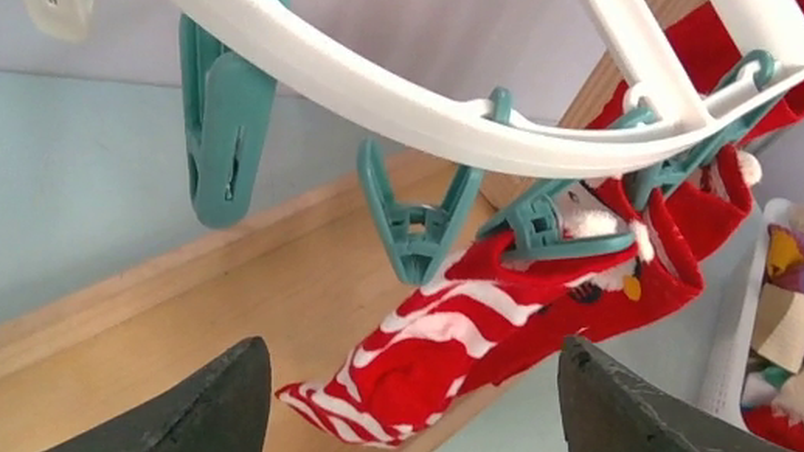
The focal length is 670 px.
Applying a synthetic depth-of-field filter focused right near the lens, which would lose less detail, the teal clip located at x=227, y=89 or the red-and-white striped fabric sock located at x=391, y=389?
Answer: the teal clip
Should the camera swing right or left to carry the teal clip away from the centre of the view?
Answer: right
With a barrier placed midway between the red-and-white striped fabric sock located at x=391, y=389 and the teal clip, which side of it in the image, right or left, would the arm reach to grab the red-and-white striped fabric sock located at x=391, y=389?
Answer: right
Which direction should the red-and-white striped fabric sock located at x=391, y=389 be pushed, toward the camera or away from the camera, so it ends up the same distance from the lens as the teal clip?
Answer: toward the camera
